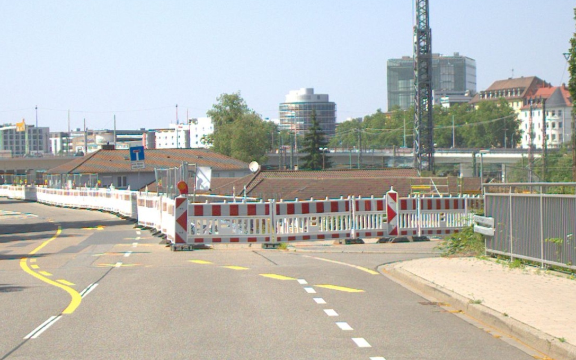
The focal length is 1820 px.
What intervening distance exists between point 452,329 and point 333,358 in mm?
3234

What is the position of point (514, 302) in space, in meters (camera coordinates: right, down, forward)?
(2.60, 1.39, 20.92)

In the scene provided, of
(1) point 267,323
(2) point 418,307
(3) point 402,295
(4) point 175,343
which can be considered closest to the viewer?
(4) point 175,343

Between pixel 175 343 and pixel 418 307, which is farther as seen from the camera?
pixel 418 307

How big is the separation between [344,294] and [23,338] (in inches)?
281

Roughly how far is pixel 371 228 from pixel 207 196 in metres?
6.59

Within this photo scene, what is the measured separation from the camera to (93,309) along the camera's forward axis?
22116 mm

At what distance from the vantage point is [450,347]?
1682 centimetres

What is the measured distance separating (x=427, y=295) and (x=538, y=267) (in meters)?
4.36

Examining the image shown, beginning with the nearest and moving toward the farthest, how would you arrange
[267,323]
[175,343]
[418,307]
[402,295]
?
[175,343] → [267,323] → [418,307] → [402,295]

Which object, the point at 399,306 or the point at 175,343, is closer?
the point at 175,343

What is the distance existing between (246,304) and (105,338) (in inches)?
192

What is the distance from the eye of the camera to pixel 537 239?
29194mm

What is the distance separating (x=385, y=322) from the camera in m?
19.8

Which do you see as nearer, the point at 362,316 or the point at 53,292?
the point at 362,316

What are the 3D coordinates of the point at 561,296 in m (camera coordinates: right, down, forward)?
(3.21, 1.36, 21.45)

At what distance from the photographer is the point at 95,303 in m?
23.1

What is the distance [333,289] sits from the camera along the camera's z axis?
82.4ft

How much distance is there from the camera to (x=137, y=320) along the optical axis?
20.3 metres

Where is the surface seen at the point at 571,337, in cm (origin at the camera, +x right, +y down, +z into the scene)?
(256, 141, 1646)

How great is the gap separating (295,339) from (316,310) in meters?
3.78

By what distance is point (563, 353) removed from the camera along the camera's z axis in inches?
624

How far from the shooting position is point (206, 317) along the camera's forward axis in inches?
806
